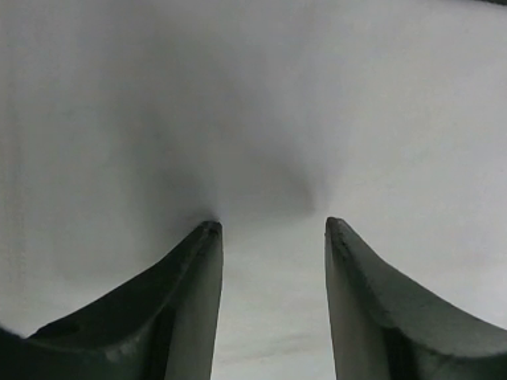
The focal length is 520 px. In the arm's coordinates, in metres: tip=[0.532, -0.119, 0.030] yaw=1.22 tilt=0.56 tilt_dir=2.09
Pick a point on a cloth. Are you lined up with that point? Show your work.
Cloth: at (92, 94)
Going straight down, the gripper lands at: (264, 221)
Error right in the picture: about -0.042 m
Error up in the picture: about 0.045 m
Picture right, in the arm's axes = (cos(yaw), sin(yaw)) = (cos(1.22), sin(1.22)) = (0.344, 0.939)
Picture up, in the arm's axes = (-sin(yaw), cos(yaw)) = (-0.939, 0.344)
Move = error right * picture right + error up * picture up = -0.042 * (0.344, 0.939) + 0.045 * (-0.939, 0.344) = (-0.057, -0.024) m
New position = tip + move = (0.532, -0.119) + (-0.057, -0.024) = (0.475, -0.143) m
Distance to move = sqrt((-0.057)^2 + (-0.024)^2) = 0.062 m
Lined up (within 0.02 m)? 0.062 >= 0.02, so no
